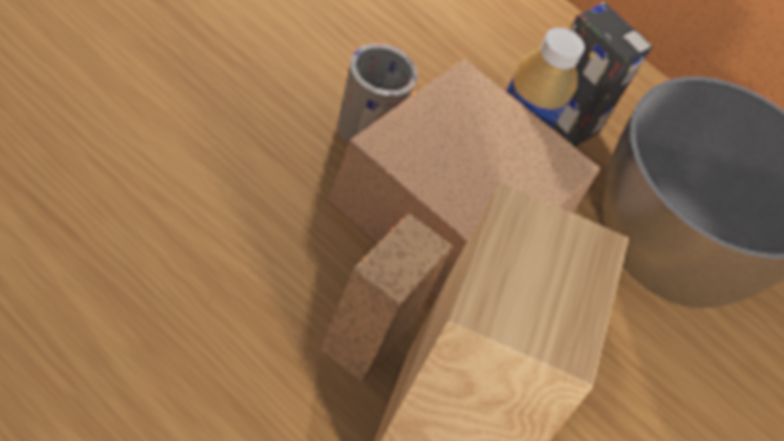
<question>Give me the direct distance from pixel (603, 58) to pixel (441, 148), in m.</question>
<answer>0.166</answer>
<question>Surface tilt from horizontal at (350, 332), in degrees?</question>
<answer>90</answer>
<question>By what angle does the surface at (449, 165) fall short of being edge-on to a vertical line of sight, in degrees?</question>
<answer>90</answer>
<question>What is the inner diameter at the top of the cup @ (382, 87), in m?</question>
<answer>0.045</answer>
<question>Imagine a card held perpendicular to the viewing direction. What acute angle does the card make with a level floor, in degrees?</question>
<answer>39</answer>
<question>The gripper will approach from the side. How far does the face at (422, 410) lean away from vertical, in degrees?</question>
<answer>0</answer>
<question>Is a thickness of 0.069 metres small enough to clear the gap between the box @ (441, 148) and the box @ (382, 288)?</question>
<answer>No</answer>
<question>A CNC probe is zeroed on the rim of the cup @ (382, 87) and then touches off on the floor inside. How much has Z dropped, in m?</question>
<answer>0.069</answer>
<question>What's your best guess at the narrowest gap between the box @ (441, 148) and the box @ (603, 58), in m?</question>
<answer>0.071</answer>
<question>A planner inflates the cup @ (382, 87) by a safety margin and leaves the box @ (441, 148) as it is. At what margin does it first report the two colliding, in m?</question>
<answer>0.005</answer>
